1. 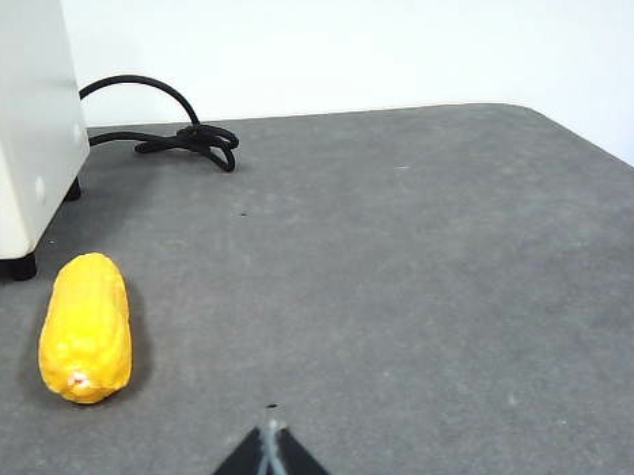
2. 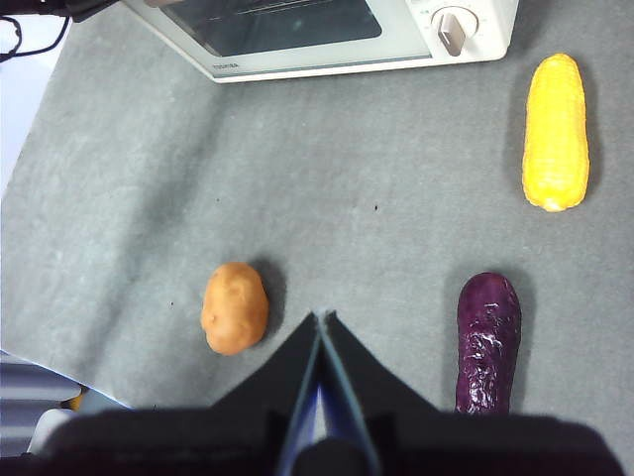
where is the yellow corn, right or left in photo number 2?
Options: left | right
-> right
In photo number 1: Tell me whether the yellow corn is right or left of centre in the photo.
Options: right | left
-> left
